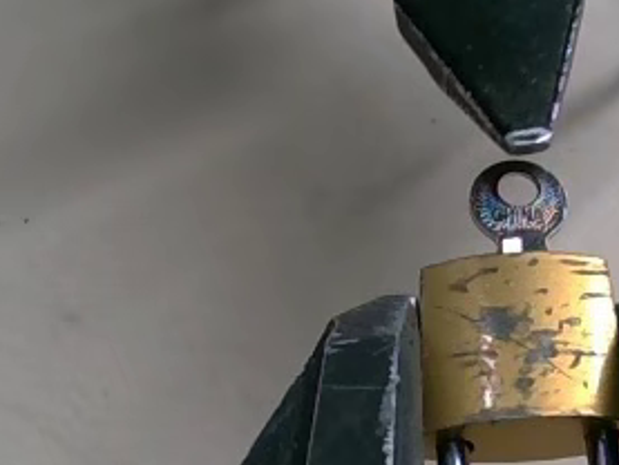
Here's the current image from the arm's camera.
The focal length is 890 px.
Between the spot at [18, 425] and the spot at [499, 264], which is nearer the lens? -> spot at [499, 264]
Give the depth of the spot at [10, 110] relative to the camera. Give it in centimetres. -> 18.3
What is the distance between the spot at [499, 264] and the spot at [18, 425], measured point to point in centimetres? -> 8.8
